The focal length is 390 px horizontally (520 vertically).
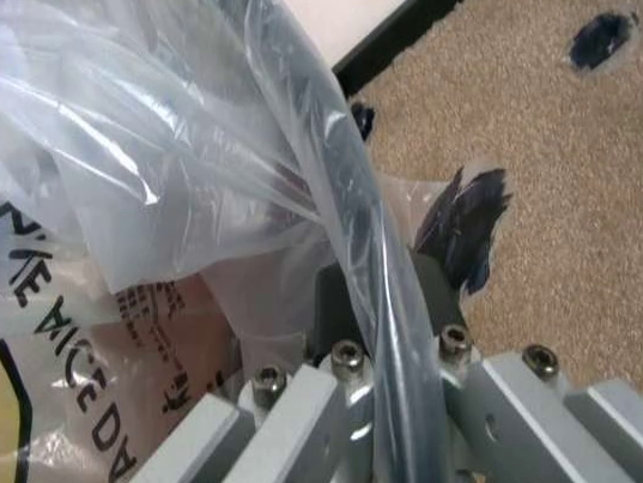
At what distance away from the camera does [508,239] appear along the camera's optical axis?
1.297 ft

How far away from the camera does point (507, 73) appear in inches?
17.21

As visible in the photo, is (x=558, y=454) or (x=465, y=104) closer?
(x=558, y=454)

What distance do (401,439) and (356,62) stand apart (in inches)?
18.40

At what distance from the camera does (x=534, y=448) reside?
66 millimetres

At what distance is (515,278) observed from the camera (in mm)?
382

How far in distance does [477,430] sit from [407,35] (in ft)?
1.575

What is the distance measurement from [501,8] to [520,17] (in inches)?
1.00

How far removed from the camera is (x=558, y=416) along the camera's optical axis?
0.223 feet

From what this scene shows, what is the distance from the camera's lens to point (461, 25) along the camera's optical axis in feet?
1.574

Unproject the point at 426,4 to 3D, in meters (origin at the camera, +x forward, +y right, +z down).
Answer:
(0.477, 0.130, -0.219)

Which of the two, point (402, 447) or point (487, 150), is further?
point (487, 150)

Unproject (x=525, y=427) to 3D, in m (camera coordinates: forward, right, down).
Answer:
(0.068, 0.037, 0.025)

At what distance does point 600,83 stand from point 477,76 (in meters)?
0.124

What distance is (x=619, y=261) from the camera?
0.341 metres

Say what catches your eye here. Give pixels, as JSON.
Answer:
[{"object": "bag", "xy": [127, 138]}]

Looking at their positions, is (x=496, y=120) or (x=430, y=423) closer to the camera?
(x=430, y=423)

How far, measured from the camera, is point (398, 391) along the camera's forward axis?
8.9cm
